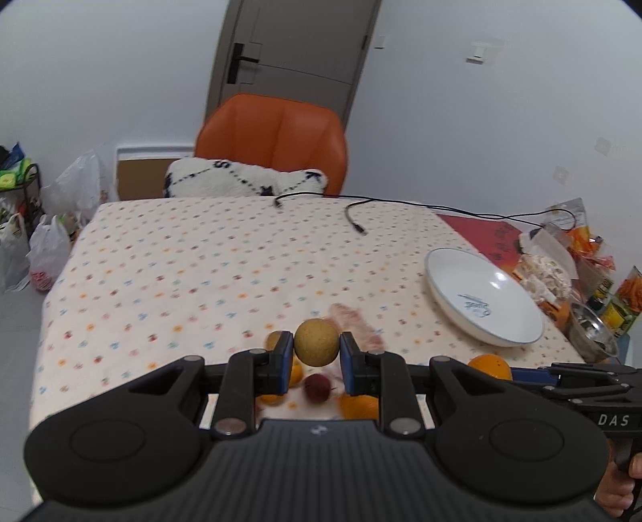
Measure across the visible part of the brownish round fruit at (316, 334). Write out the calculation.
True size ≈ 2.4 cm
Opposite edges: (316, 318), (316, 366)
Size in the image = 366 - 318 = 48 px
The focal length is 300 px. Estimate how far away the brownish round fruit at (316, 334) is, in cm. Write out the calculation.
Depth = focal length * true size / size in the image = 300 * 2.4 / 48 = 15.0 cm
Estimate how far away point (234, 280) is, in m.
0.328
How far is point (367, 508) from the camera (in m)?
0.038
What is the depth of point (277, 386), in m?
0.096
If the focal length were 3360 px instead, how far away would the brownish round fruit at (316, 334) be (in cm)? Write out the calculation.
Depth = focal length * true size / size in the image = 3360 * 2.4 / 48 = 168.0 cm
